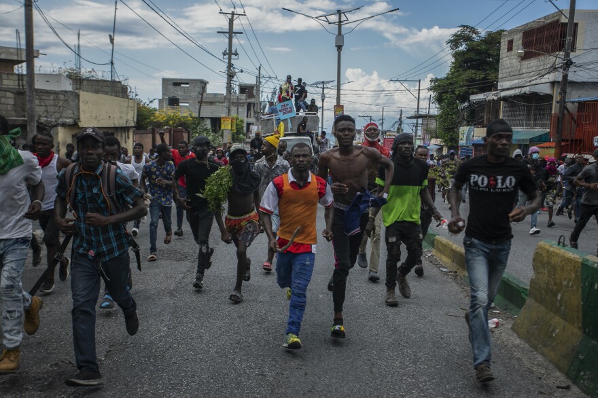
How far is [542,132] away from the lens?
111 feet

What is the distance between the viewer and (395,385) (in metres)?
4.54

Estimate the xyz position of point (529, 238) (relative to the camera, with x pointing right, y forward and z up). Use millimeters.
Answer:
(5170, 13352, -878)

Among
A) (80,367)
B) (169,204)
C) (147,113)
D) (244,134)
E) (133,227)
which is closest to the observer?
(80,367)

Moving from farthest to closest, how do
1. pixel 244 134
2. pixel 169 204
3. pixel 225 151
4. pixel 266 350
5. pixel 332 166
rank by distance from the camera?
pixel 244 134 → pixel 225 151 → pixel 169 204 → pixel 332 166 → pixel 266 350

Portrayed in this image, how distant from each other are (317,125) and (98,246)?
2264cm

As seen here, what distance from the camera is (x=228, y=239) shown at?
7.34 m

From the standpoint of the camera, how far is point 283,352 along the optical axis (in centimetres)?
526

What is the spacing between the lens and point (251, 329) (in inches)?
232

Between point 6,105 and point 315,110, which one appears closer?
point 6,105

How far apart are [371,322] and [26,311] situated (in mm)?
3328

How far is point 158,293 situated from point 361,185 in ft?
9.58

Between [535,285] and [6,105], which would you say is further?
[6,105]

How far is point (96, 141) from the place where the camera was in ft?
15.0

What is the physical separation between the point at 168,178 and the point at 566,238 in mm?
8970

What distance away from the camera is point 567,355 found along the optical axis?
4.83 metres

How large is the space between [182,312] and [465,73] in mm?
46886

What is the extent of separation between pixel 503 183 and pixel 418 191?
2.56m

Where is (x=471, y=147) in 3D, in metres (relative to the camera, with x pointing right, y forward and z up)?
(13.48, 46.47, 4.01)

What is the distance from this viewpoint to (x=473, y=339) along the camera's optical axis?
15.2ft

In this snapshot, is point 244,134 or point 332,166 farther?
point 244,134

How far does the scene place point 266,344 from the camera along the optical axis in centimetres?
546

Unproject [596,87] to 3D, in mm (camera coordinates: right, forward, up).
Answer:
(16391, 32750, 6163)
